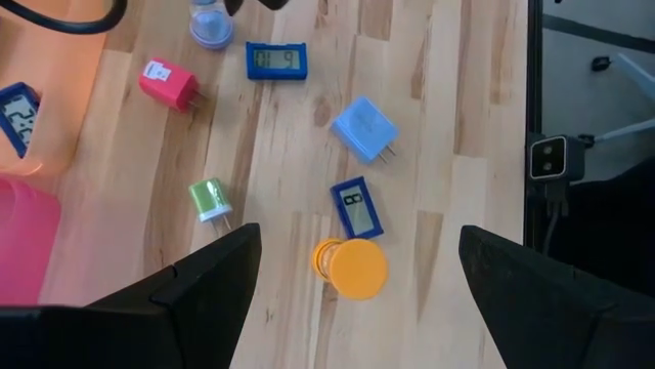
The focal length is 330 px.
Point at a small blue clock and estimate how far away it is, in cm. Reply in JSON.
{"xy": [276, 62], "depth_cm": 34.3}
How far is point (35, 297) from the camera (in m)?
0.28
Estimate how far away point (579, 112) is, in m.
1.42
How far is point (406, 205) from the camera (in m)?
0.36
